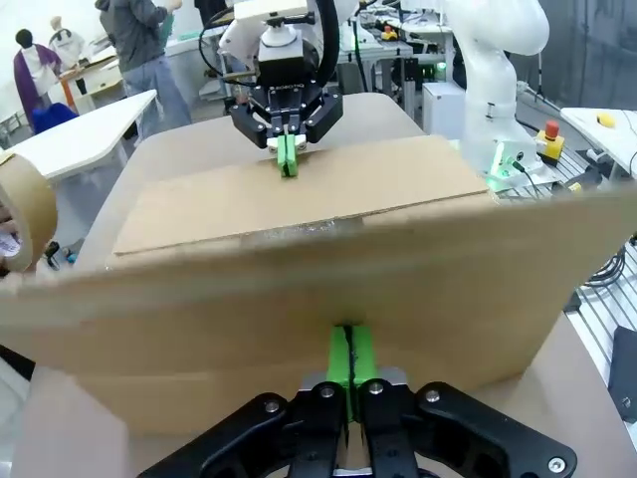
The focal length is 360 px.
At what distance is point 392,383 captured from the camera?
0.11 m

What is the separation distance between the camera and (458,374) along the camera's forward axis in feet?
0.75

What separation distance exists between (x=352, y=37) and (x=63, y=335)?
7.442 feet

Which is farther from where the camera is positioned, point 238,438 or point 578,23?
point 578,23

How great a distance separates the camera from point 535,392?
250 mm

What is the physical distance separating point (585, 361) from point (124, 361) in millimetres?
369

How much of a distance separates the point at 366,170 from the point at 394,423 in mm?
278

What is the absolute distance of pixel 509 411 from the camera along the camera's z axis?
24.3 centimetres

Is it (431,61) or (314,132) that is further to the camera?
(431,61)

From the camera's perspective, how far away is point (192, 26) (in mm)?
3269

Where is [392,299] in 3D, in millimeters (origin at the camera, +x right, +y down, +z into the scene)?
(31, 23, 142)

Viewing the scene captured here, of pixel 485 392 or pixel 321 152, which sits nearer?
pixel 485 392

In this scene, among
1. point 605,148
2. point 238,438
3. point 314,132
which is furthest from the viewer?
point 605,148

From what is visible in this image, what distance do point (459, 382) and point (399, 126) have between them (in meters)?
0.51

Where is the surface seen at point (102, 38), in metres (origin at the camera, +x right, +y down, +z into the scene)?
(-2.688, -2.560, 3.444)

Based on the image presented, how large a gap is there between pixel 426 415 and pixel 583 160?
98.7 cm

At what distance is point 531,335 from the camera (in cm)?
20.4

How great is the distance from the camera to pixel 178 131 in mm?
776

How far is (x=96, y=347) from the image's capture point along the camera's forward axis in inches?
6.02

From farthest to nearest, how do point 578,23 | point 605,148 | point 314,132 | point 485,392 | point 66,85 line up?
1. point 66,85
2. point 578,23
3. point 605,148
4. point 314,132
5. point 485,392

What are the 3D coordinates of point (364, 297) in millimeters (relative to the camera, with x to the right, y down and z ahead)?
(19, 21, 138)

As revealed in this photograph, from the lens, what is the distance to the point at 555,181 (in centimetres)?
68.0

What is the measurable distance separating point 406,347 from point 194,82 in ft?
13.61
